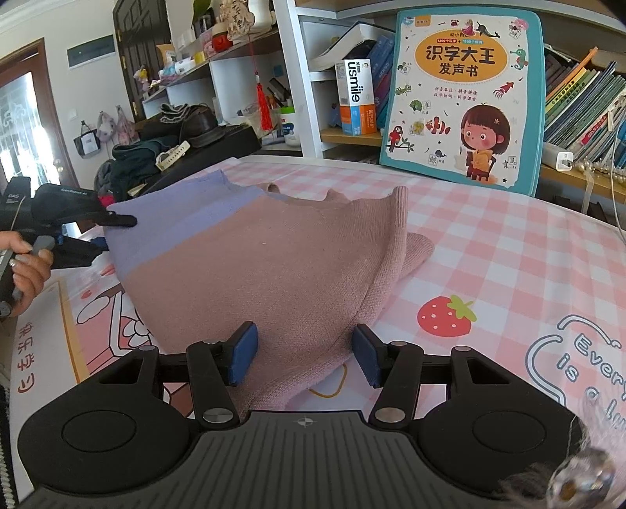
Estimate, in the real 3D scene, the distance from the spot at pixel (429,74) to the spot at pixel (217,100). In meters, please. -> Roughly 0.67 m
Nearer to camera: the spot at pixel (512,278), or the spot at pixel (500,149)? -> The spot at pixel (512,278)
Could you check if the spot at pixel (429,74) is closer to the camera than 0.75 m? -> Yes
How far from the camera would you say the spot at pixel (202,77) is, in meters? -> Roughly 1.00 m
